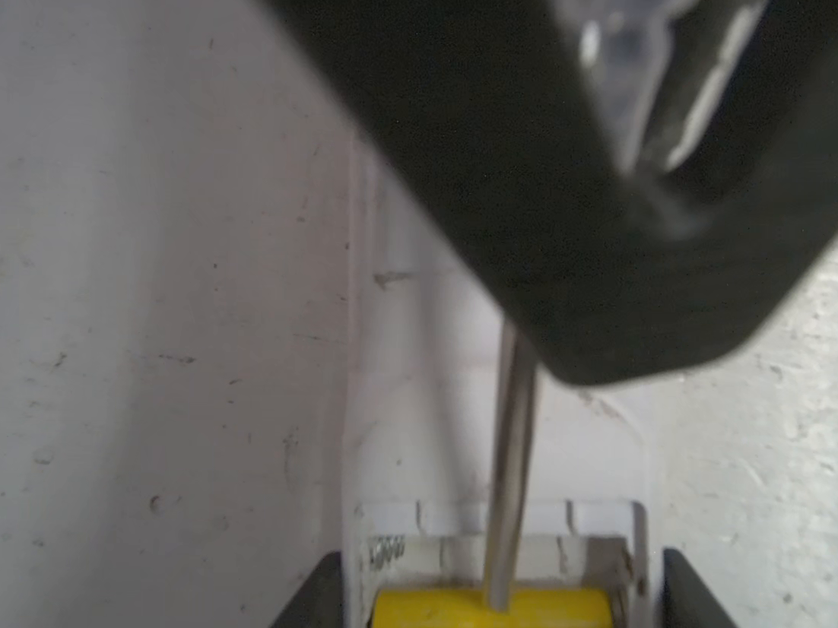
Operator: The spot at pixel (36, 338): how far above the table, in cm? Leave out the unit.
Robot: 0.0
